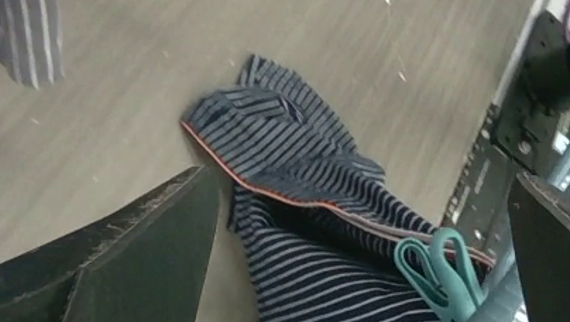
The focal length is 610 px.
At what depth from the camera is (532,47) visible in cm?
63.9

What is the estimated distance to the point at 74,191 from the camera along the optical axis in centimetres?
42.3

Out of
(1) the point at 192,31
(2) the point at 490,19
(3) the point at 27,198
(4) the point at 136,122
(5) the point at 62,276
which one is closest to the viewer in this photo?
(5) the point at 62,276

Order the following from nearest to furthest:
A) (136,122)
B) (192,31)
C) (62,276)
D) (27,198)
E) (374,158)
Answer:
(62,276)
(27,198)
(136,122)
(192,31)
(374,158)

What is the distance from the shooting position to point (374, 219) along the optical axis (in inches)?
17.09

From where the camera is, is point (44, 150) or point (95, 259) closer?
point (95, 259)

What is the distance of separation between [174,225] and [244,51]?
0.393 m

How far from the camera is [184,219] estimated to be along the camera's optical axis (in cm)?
12.6

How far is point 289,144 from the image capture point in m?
0.470

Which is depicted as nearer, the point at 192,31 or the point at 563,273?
the point at 563,273

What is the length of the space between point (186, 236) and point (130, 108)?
0.339 metres

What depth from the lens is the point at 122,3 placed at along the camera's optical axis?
0.467m

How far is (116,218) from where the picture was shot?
0.114 m

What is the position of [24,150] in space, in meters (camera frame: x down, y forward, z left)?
(-0.008, 0.417, 0.165)

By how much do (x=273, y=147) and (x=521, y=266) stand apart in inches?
13.19

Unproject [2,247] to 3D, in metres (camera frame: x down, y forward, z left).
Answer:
(0.051, 0.399, 0.169)

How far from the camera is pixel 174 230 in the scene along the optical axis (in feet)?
0.393

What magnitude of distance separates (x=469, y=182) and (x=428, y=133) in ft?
0.201

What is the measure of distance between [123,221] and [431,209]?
1.486ft

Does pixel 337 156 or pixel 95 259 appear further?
pixel 337 156

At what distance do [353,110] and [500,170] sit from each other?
6.63 inches

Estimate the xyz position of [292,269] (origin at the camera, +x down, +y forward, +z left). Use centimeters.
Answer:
(7.3, 43.0, -0.7)

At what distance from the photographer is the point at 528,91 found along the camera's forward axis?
615mm
